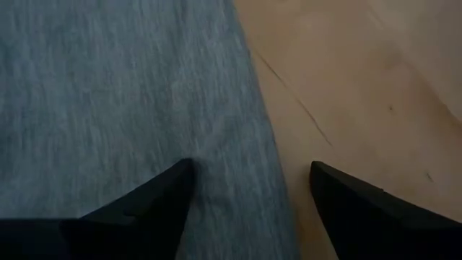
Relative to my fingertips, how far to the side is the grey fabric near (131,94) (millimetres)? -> 60 mm left
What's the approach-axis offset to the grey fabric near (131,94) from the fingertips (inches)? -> 0.7 in
